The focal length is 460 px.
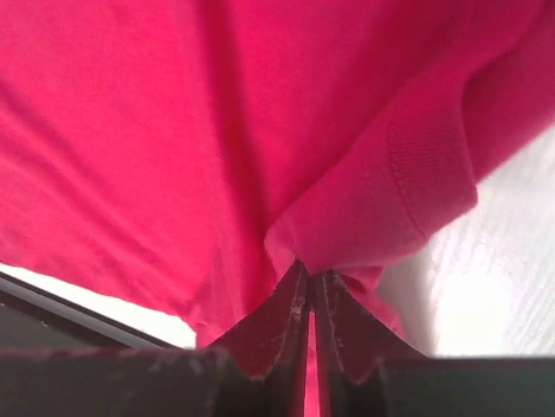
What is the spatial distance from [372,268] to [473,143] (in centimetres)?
5.6

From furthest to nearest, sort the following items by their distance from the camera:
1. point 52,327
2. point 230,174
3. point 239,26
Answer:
point 52,327, point 230,174, point 239,26

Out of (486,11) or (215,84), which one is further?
(215,84)

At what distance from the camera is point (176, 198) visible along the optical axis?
222 millimetres

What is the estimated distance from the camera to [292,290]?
111mm

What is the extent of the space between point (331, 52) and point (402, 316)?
11.8cm

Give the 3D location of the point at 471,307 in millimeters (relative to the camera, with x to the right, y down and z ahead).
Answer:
(81, 41, 185)

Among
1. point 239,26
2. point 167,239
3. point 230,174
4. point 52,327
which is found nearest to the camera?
point 239,26

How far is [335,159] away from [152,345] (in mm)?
202

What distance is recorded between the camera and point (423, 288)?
7.48 inches

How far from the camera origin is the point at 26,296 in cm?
35.2

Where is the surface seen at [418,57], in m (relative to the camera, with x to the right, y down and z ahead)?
(0.045, -0.048, 0.144)

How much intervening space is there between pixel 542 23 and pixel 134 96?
155 millimetres

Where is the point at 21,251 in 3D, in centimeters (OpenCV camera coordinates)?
(-16.0, 2.7, 30.1)

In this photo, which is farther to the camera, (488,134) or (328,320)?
(488,134)

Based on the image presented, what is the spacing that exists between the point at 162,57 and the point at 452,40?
0.357 ft

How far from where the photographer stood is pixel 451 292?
18.5 centimetres

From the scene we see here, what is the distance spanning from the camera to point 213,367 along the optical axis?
0.033 meters

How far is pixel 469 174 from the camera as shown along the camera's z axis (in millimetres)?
129

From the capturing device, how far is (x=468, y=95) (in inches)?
5.28

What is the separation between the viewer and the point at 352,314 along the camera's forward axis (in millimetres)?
95

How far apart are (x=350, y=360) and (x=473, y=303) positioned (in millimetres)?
134

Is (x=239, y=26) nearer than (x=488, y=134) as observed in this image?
No
